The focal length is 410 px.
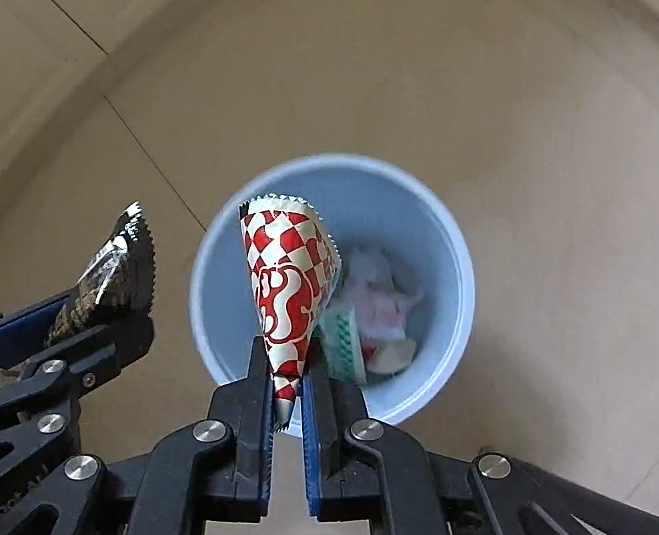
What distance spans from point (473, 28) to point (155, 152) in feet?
1.85

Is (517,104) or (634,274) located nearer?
(634,274)

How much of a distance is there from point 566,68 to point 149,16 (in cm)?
78.8

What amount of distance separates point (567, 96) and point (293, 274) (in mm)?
568

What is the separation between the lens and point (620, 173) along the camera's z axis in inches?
17.52

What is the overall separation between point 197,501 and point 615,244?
0.54 meters

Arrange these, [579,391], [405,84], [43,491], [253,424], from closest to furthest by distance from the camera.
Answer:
[43,491] → [253,424] → [579,391] → [405,84]

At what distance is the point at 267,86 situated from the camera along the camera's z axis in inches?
24.66

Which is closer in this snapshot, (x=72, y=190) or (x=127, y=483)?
(x=127, y=483)

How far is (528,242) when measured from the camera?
0.46 meters

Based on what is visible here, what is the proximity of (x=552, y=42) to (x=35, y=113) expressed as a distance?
974 mm

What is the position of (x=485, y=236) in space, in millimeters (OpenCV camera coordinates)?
(186, -35, 466)

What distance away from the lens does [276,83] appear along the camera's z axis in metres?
0.62

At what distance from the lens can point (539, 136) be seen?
0.48 m

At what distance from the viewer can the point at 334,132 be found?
579 millimetres

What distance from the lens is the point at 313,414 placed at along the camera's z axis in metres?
0.09

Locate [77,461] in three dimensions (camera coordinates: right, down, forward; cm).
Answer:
(-4.4, 3.6, 5.9)

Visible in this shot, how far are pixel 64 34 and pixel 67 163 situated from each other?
26.4 centimetres

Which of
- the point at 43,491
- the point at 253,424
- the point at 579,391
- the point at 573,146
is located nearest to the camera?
the point at 43,491

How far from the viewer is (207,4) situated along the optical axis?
70.6 centimetres

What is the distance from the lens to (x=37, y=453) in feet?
0.21

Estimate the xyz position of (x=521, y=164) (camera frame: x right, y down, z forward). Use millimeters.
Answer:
(248, -127, 477)

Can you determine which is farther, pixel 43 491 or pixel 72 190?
pixel 72 190
